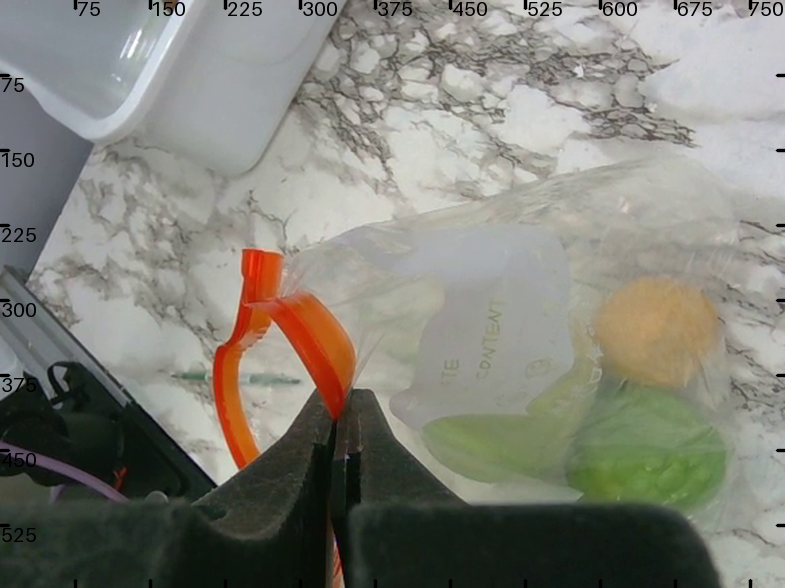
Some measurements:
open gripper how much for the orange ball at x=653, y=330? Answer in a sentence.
Edge to edge, the orange ball at x=653, y=330 spans 6.4 centimeters.
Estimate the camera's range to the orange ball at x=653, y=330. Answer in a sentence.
The orange ball at x=653, y=330 lies at roughly 29.5 centimeters from the camera.
